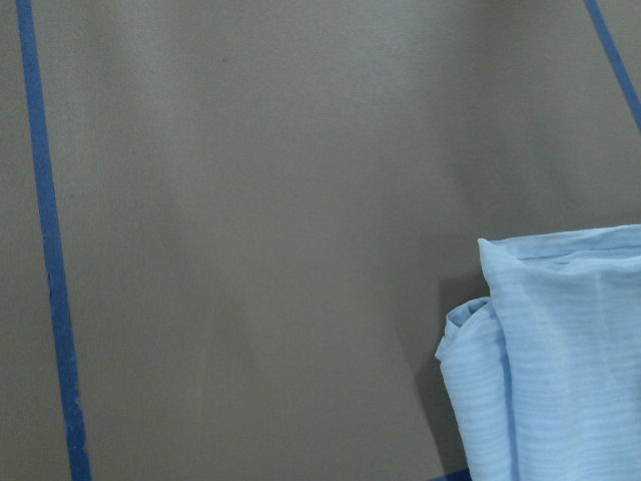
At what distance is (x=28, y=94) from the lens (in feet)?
0.953

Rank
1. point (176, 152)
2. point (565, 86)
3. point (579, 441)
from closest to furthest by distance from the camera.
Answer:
point (579, 441)
point (176, 152)
point (565, 86)

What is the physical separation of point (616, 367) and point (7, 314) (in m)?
0.347

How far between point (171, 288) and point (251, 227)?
5.8 cm

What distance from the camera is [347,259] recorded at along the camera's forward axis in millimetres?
284

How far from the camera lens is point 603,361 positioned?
0.876ft

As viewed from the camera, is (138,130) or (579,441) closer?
(579,441)

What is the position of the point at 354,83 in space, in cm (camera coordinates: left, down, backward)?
(-2.2, -10.8, -31.4)

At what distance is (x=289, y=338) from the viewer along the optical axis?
26.9 centimetres

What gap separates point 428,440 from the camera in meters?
0.262

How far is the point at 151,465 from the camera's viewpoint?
0.246 meters

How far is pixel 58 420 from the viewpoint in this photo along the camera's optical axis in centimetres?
24.7

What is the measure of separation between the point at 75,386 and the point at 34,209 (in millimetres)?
106

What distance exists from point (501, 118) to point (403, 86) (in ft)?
0.232

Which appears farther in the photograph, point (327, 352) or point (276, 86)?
point (276, 86)

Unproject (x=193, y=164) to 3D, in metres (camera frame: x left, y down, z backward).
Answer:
(0.079, -0.049, -0.290)

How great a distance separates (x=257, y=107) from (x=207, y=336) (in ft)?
0.486

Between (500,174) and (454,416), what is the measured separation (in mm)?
156

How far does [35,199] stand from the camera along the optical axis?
0.275m

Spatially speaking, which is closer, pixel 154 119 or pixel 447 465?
pixel 447 465

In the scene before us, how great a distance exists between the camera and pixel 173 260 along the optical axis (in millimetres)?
274

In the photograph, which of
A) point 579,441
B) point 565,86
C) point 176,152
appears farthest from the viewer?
point 565,86

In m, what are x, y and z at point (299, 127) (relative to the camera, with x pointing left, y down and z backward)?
(0.014, -0.075, -0.303)
